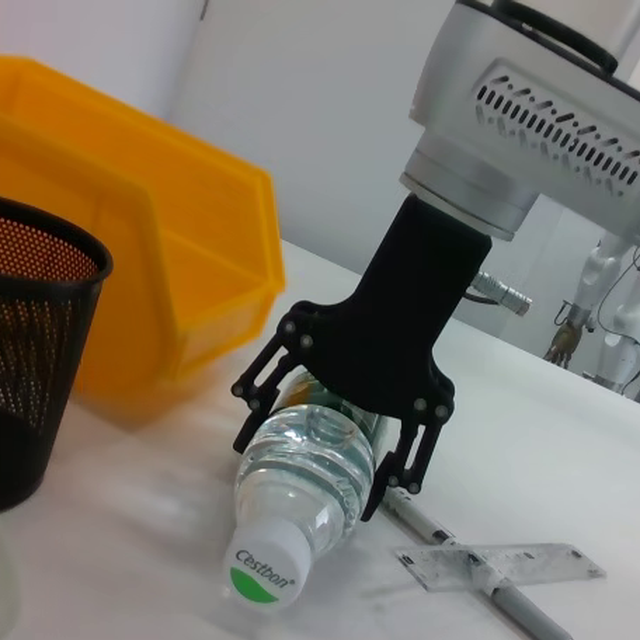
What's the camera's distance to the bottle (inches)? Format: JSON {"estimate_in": 14.2}
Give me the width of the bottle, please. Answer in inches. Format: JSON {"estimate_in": 2.2}
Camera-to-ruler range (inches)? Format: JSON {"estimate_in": 17.6}
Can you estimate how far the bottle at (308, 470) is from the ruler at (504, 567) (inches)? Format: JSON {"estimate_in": 5.7}
